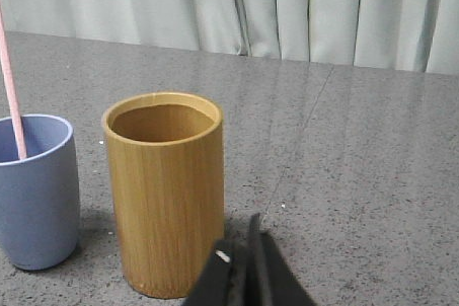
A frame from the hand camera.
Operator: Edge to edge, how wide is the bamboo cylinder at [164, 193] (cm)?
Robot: 7.7 cm
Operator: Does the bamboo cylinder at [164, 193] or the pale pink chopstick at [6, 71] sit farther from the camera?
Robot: the pale pink chopstick
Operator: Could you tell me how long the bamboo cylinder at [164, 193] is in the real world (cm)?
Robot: 15.1 cm
